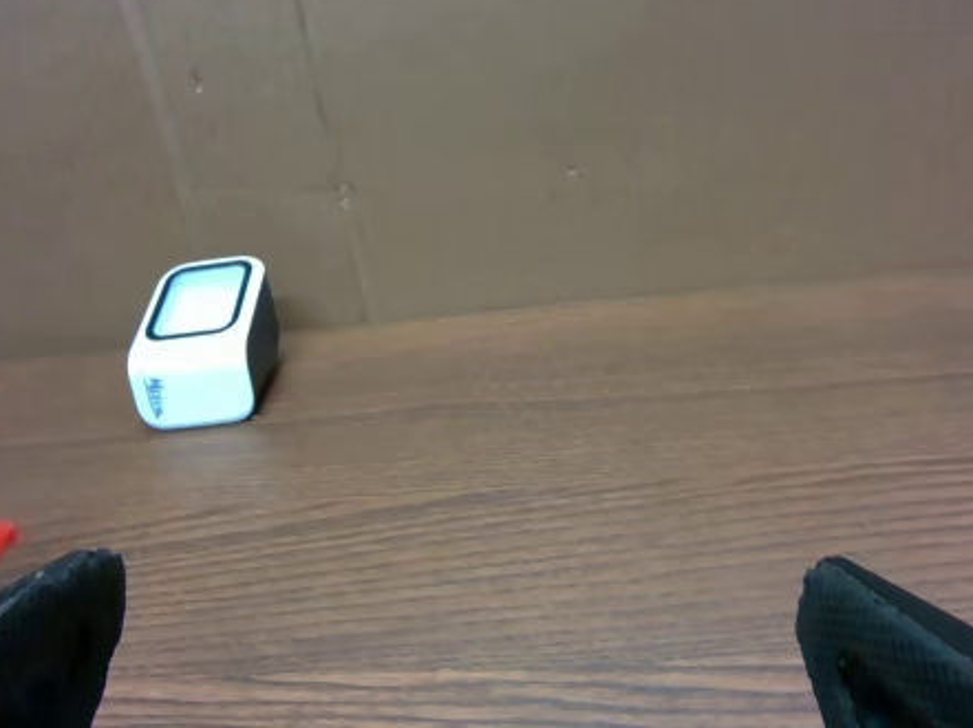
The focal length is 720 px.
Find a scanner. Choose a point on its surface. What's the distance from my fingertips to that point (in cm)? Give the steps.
Where the fingertips would meet: pixel (459, 590), depth ≈ 9.5 cm
Scanner: pixel (204, 343), depth ≈ 50.8 cm
Ahead = object depth - fingertip depth = 50.8 - 9.5 = 41.3 cm
Right of the fingertips ≈ -18.3 cm
Down from the fingertips ≈ -2.4 cm
Straight-line distance = sqrt(ahead^2 + right^2 + down^2) = sqrt(41.3^2 + (-18.3)^2 + (-2.4)^2) = 45.2 cm
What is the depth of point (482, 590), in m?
0.342
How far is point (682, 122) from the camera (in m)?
0.560
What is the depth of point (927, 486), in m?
0.360
